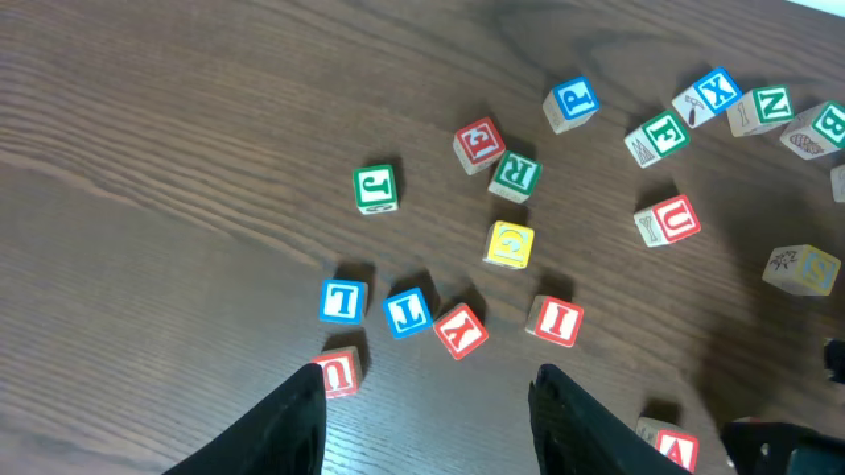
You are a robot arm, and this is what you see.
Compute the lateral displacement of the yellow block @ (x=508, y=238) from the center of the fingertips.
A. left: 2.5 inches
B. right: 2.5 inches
B
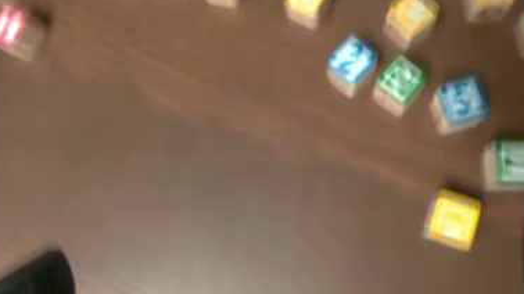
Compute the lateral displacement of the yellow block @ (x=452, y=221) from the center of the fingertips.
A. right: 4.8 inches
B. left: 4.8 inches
A
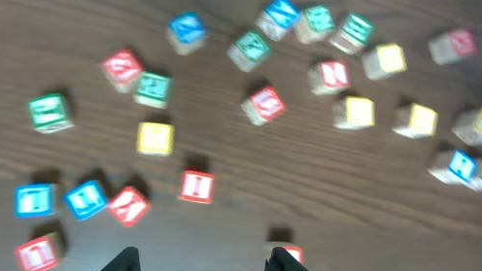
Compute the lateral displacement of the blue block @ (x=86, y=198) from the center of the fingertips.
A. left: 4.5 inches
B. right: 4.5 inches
A
